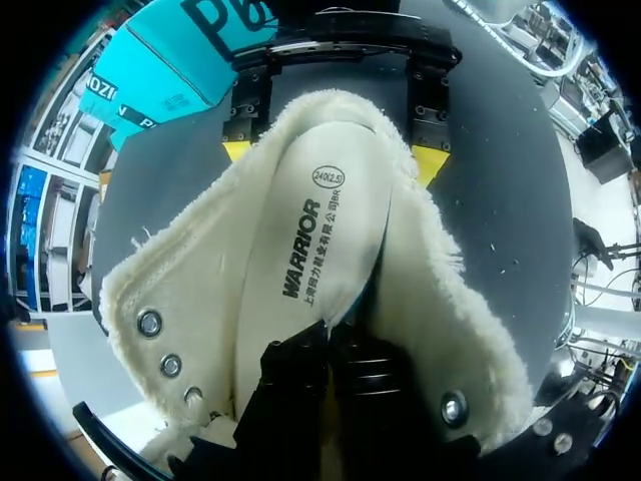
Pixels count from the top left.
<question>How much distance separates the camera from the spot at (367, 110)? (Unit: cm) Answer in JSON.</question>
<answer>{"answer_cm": 8.7}</answer>
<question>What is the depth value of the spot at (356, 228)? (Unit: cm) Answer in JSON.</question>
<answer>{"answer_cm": 9.8}</answer>
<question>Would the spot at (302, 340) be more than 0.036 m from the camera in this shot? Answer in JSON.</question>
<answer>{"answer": true}</answer>
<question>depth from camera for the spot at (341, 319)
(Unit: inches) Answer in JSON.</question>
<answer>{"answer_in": 3.9}</answer>
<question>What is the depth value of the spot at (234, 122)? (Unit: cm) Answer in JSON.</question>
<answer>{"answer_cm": 9.3}</answer>
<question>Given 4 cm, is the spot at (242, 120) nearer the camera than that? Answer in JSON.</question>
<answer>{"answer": false}</answer>
